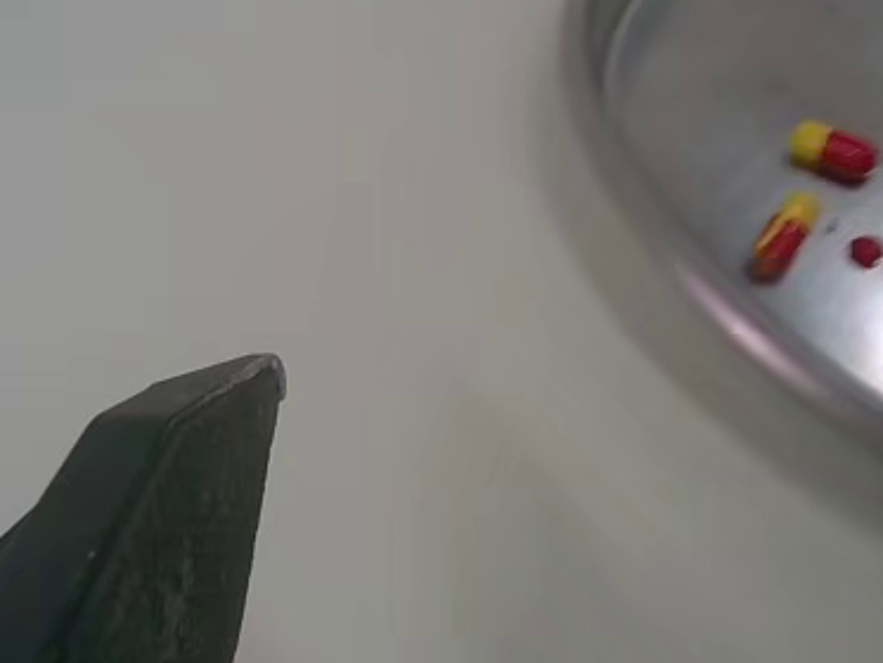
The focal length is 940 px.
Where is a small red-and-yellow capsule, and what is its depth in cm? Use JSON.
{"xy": [777, 247], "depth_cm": 19.0}
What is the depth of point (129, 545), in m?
0.063
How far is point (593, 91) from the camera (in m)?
0.200
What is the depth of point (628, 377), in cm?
18.6
